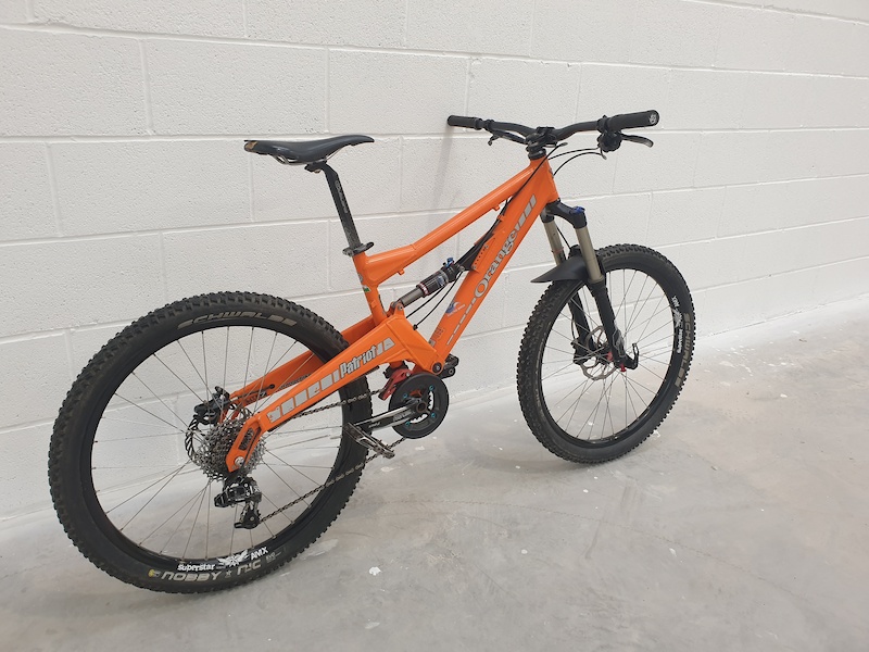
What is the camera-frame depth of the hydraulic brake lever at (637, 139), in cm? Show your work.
Opposite edges: (621, 135), (653, 144)
Real span across the view ≈ 7.2 cm
Span in pixels = √((653 − 621)² + (144 − 135)²) = 33 px
Focal length ≈ 650 px
Depth = focal length × real span / span in pixels = 650 × 7.2 / 33 = 141.8 cm
